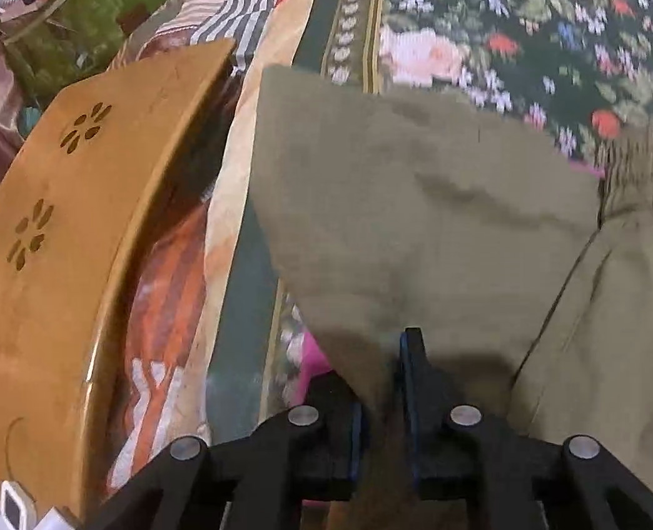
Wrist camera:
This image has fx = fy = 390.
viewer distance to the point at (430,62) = 192 mm
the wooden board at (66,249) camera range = 268 mm
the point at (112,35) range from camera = 802 mm
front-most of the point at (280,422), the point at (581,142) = The point at (280,422)
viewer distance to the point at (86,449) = 199 mm
